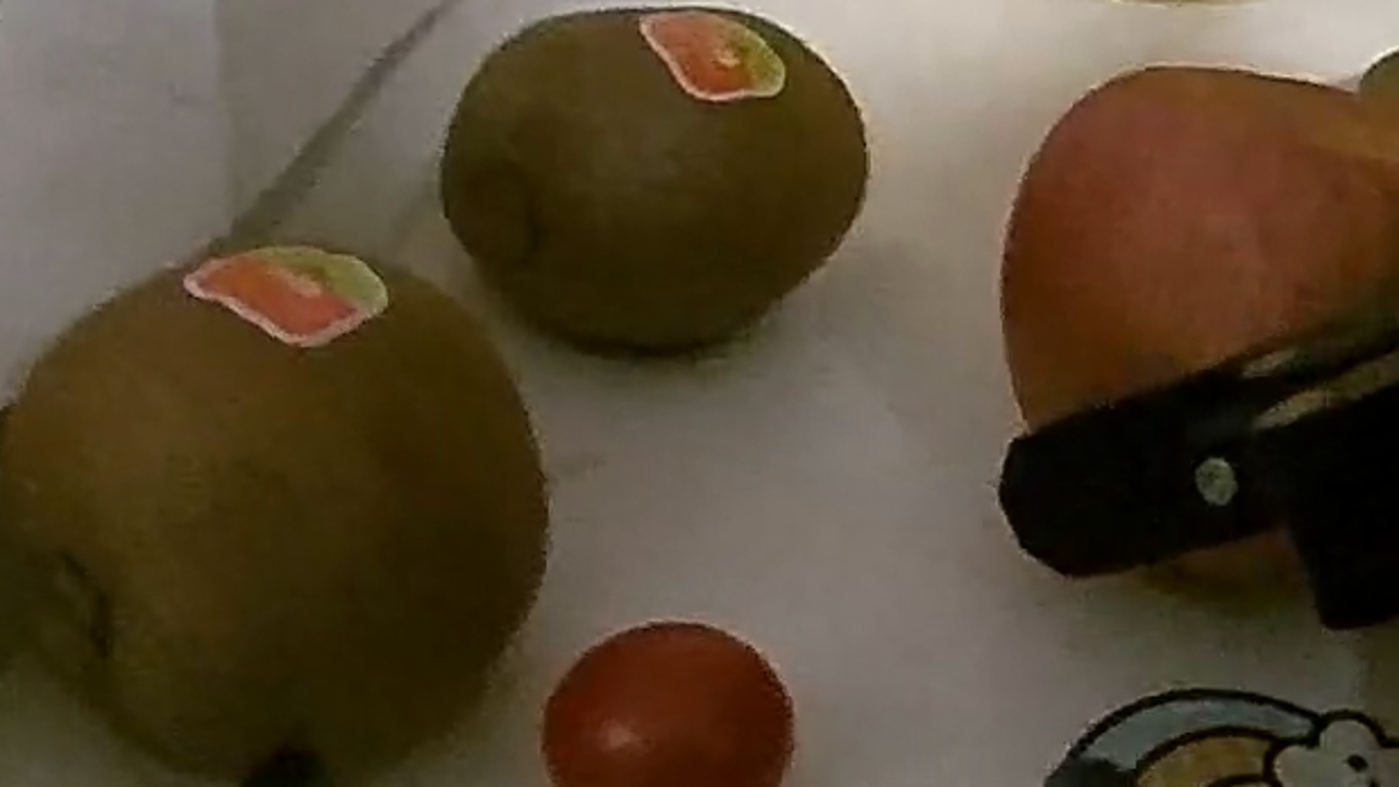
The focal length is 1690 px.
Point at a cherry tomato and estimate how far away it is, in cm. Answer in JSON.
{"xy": [667, 729], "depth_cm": 16.7}
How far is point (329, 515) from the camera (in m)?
0.158
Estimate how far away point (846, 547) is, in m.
0.216
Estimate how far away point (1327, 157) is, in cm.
18.7
